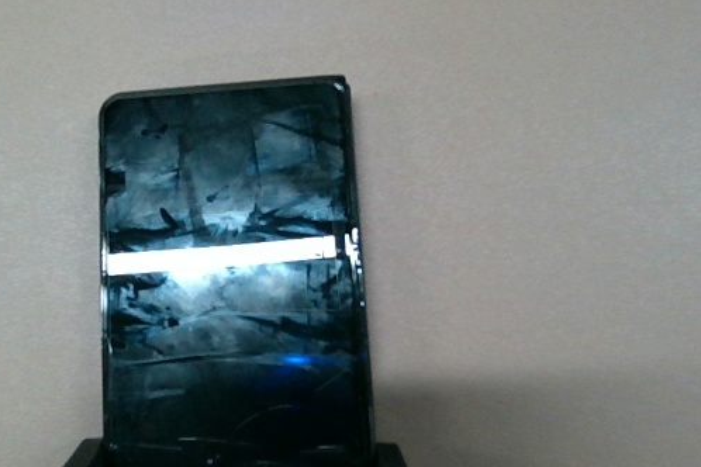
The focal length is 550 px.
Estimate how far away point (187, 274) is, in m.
0.147
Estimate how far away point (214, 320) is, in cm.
14.5
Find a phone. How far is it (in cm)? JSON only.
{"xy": [238, 377], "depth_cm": 14.3}
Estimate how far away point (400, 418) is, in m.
0.156
